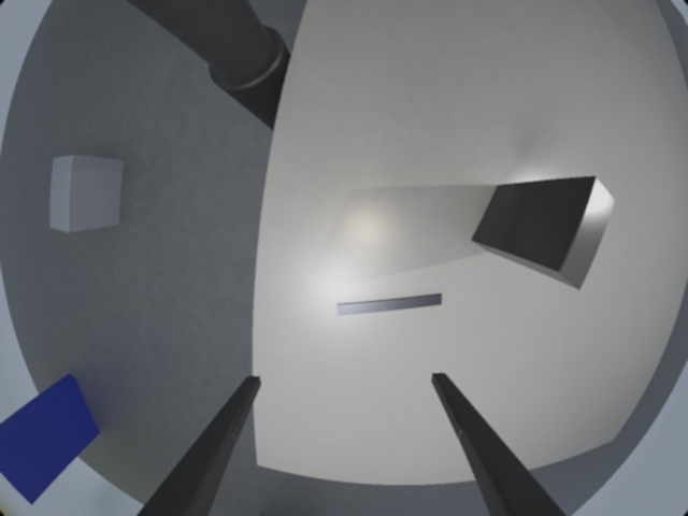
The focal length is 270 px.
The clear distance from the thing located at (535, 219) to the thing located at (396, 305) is 0.065 metres.
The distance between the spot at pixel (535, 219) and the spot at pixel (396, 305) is 0.163 metres.
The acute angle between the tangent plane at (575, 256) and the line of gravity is 90 degrees.
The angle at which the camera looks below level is 79 degrees.
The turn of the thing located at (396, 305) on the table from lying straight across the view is 6 degrees.
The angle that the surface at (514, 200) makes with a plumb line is 0 degrees.
